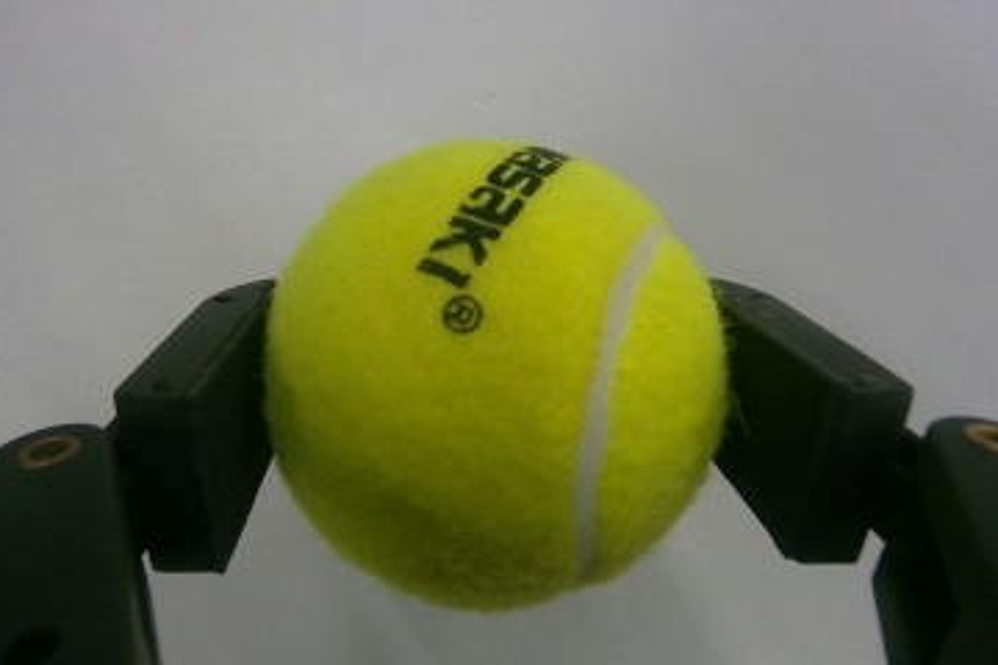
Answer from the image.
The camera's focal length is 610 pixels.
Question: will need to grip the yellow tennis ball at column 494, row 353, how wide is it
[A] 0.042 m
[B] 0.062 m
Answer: [B] 0.062 m

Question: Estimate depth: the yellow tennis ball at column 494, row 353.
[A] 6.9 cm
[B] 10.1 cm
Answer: [A] 6.9 cm

